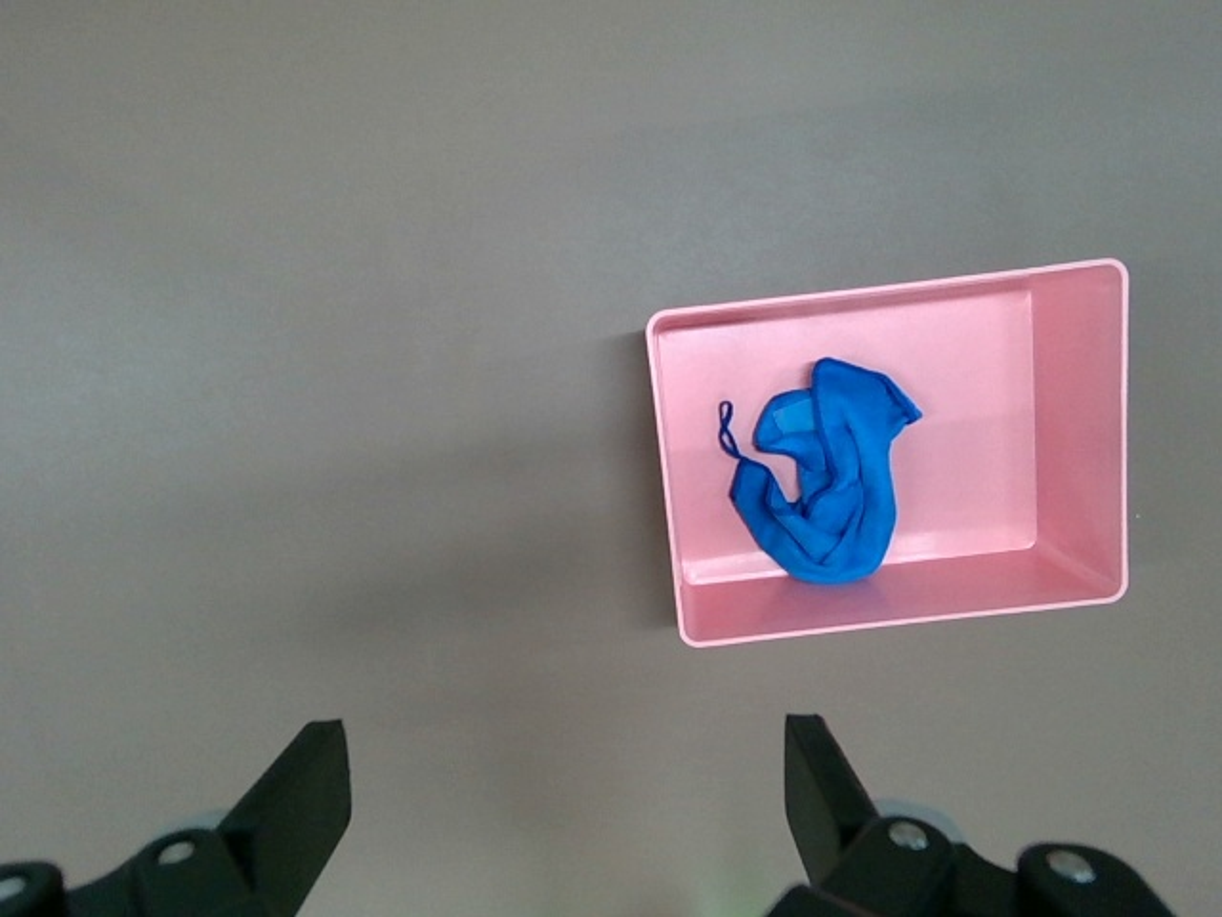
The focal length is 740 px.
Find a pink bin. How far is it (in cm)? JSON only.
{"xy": [1070, 440], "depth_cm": 56.2}
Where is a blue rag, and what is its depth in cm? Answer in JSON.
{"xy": [825, 480], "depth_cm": 59.0}
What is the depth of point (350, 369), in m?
0.604
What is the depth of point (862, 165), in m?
0.569
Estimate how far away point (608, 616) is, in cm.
63.8
